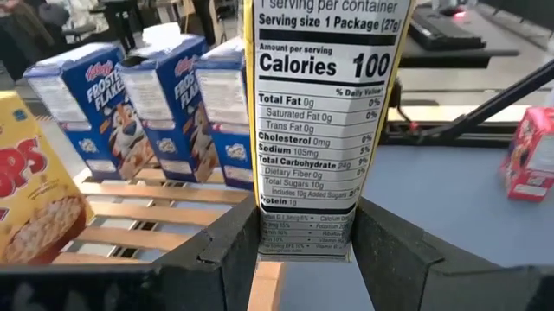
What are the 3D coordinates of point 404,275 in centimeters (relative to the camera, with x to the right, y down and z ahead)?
(3.0, 2.8, 6.7)

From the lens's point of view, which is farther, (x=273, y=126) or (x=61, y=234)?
(x=61, y=234)

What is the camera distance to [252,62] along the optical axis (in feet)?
0.229

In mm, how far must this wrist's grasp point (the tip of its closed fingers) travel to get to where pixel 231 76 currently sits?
118

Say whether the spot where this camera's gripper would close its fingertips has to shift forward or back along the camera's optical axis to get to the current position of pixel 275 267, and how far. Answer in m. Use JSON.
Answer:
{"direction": "forward", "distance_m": 0.083}

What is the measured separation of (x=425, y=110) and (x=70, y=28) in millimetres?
5003

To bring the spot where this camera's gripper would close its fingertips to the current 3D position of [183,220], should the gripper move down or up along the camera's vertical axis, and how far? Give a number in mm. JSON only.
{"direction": "down", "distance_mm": 34}

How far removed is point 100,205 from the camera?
265 millimetres

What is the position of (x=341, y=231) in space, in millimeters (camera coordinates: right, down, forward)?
(21, 25, 95)

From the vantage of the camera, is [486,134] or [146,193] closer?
[146,193]

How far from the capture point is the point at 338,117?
0.075 metres

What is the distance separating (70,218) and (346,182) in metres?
0.245

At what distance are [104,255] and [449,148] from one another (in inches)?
23.07

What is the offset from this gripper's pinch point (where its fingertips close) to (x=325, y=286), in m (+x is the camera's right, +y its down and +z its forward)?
(0.048, 0.144, 0.245)

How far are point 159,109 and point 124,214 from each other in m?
0.103

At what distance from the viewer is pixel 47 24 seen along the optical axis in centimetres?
374.2

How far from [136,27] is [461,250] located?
15.051ft

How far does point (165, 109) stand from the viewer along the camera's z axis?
223 mm

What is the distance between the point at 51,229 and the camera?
215mm

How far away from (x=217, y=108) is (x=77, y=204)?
14.9cm

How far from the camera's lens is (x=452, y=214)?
0.421 metres

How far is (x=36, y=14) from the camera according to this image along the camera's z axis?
3671 millimetres

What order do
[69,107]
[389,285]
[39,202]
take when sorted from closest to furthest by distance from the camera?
[389,285] → [39,202] → [69,107]

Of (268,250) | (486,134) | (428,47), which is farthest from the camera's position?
(428,47)

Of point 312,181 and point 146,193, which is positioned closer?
point 312,181

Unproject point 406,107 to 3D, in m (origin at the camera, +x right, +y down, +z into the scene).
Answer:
(0.313, -0.125, 0.689)

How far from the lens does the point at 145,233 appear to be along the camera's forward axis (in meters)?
0.230
